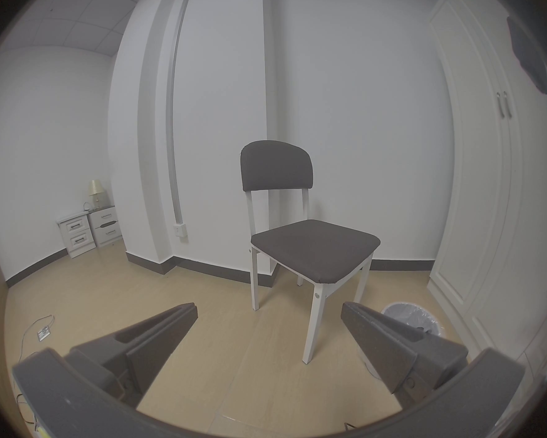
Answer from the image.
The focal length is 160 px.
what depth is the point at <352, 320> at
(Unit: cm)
7

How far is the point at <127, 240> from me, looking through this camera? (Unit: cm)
106

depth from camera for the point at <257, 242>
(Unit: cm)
57

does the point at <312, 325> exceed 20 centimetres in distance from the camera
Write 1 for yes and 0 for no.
1

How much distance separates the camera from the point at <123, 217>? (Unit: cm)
99

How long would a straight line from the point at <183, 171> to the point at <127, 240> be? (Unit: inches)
34

